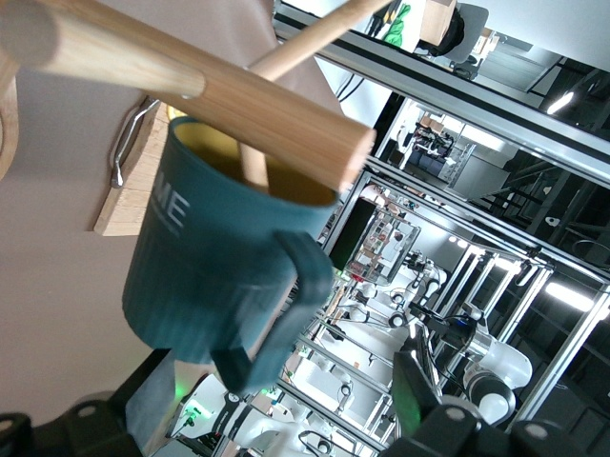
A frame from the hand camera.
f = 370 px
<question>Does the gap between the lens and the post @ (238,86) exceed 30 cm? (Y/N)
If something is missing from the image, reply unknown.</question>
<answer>N</answer>
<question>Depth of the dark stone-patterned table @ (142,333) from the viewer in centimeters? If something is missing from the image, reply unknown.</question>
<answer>unknown</answer>
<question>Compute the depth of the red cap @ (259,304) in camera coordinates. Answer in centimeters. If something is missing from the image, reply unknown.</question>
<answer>unknown</answer>
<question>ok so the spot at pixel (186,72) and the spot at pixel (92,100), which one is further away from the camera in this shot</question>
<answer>the spot at pixel (92,100)</answer>
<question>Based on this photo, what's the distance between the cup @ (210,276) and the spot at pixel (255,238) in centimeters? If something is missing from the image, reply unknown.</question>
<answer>about 2.4 cm</answer>
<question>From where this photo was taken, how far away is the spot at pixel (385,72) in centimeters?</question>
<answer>about 51.3 cm</answer>
